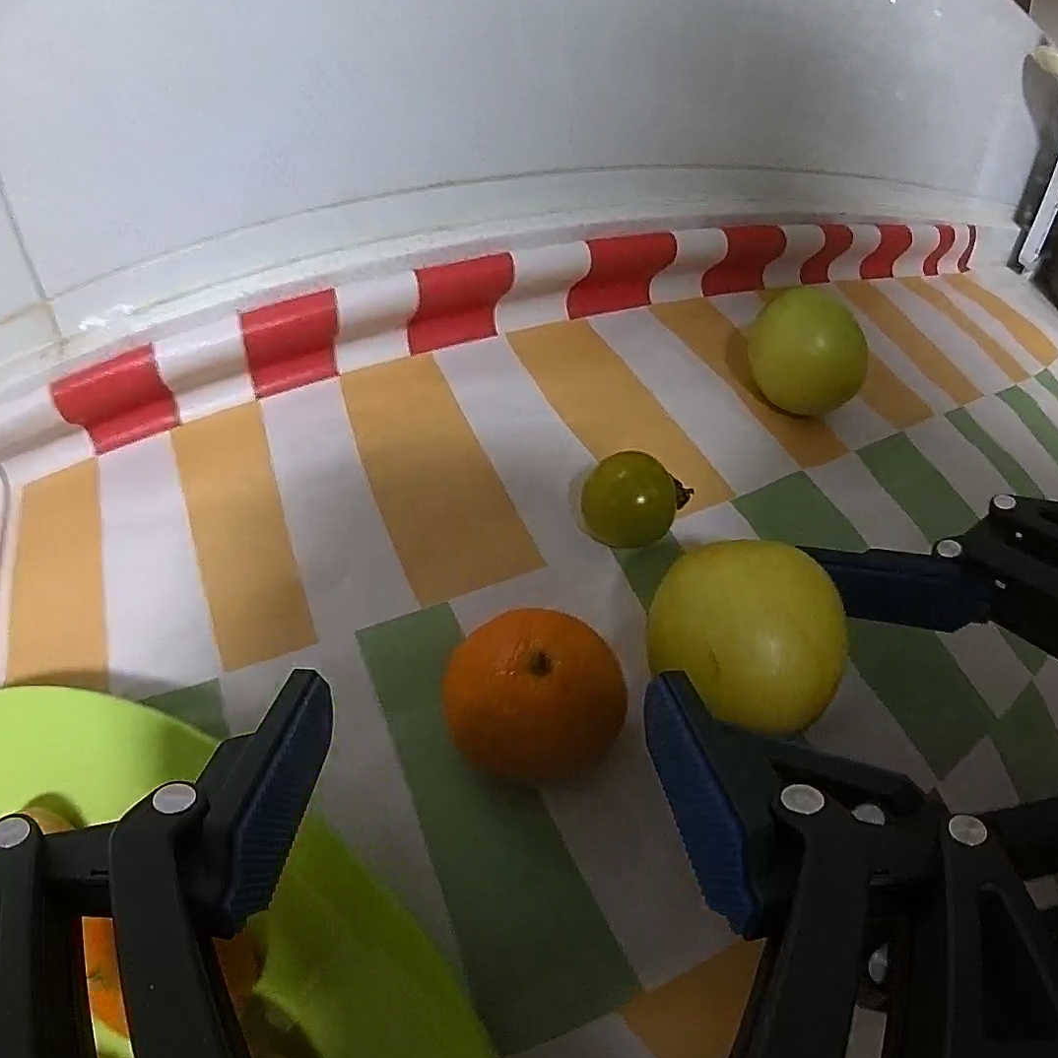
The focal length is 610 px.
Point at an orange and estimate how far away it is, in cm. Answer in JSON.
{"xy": [533, 694], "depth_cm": 11.7}
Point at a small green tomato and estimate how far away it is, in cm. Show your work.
Location: (627, 499)
Opposite edges: (594, 540), (663, 465)
Size in the image = √((663 − 594)² + (540 − 465)²) = 102 px
Physical size ≈ 2.9 cm
Depth = focal length × physical size ÷ size in the image = 610 × 2.9 ÷ 102 = 17.3 cm
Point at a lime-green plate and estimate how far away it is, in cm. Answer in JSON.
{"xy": [339, 970], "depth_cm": 9.4}
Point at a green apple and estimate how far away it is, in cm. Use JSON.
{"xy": [807, 352], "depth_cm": 19.2}
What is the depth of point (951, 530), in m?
0.183
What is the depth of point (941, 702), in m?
0.143
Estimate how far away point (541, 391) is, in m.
0.221
